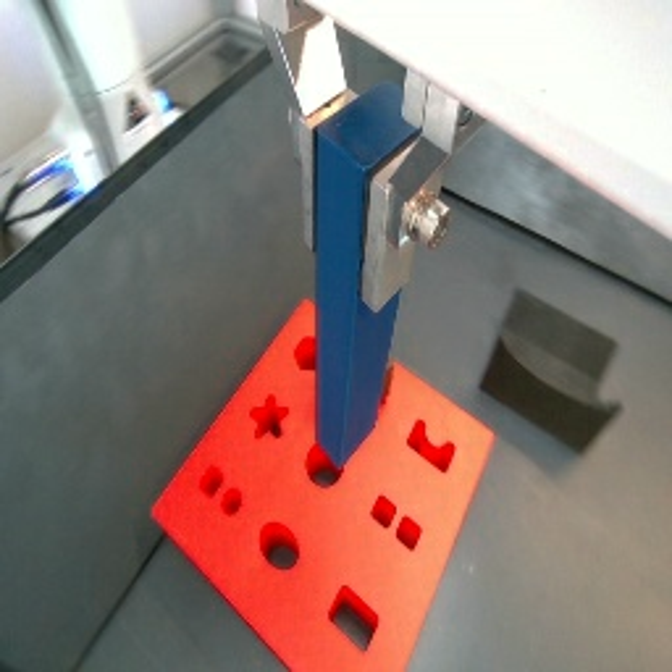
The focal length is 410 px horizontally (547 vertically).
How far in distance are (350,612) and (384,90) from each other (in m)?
0.33

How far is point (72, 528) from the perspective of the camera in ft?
1.15

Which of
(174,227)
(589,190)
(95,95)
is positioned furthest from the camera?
(589,190)

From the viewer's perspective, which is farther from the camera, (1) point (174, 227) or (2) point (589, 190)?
(2) point (589, 190)

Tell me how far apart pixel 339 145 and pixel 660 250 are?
1.928 feet

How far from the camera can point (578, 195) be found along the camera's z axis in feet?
1.84

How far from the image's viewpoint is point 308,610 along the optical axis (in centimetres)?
32.7

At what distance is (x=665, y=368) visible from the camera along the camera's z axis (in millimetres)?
490

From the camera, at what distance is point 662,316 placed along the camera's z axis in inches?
20.71

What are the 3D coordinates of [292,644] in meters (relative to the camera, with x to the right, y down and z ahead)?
(-0.027, 0.178, 0.316)

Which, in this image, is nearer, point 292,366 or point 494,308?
point 292,366

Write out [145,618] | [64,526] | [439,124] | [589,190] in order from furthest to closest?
1. [589,190]
2. [145,618]
3. [64,526]
4. [439,124]

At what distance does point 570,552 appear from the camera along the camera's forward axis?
1.291 ft

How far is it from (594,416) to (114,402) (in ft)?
1.50

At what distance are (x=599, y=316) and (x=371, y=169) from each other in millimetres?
530

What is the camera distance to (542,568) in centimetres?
38.8

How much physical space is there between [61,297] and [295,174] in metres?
0.28

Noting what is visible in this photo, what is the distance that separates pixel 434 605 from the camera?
1.227ft

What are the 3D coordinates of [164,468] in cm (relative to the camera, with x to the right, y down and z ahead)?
(-16.1, 9.5, 40.1)

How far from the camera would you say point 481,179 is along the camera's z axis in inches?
24.09

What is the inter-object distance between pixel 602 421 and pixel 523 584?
0.14 metres

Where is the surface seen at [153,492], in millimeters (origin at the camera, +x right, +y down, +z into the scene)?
(-168, 111, 394)
